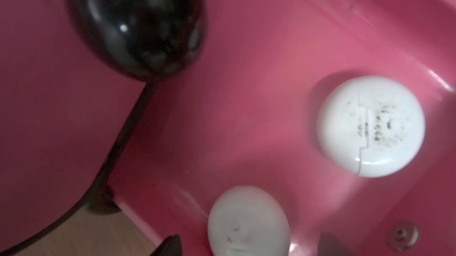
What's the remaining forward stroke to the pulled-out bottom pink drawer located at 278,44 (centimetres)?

7.7 cm ahead.

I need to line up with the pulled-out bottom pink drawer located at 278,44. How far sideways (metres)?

0.018 m to the right to line up with the pulled-out bottom pink drawer located at 278,44.

